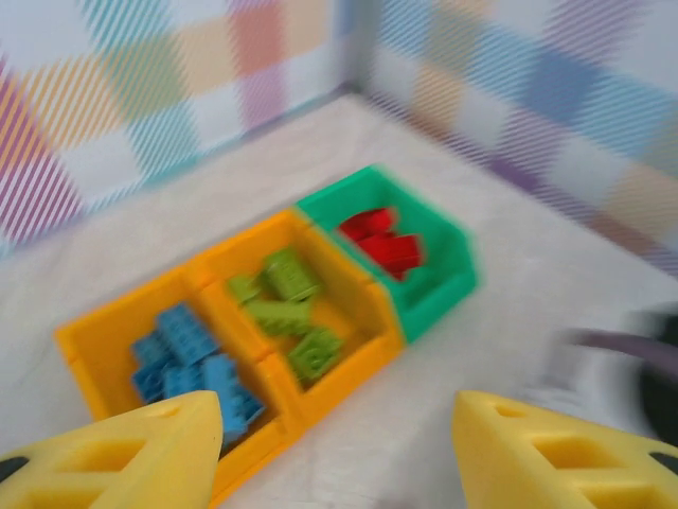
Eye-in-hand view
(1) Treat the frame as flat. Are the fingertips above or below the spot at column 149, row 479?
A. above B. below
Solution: A. above
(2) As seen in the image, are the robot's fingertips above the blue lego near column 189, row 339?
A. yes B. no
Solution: B. no
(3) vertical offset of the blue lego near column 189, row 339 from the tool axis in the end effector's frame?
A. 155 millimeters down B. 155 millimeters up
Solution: A. 155 millimeters down
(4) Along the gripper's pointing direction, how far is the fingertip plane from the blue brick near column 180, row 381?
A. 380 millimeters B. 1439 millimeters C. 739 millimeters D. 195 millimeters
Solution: D. 195 millimeters
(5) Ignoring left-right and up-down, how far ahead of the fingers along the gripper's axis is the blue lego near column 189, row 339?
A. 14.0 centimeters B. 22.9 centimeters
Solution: B. 22.9 centimeters
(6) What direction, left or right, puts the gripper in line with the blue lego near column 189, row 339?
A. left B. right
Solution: A. left
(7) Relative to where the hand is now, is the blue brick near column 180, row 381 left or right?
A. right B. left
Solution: B. left
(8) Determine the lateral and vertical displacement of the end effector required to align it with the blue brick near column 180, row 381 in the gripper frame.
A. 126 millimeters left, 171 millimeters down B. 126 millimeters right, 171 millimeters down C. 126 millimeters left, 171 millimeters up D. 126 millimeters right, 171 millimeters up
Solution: A. 126 millimeters left, 171 millimeters down
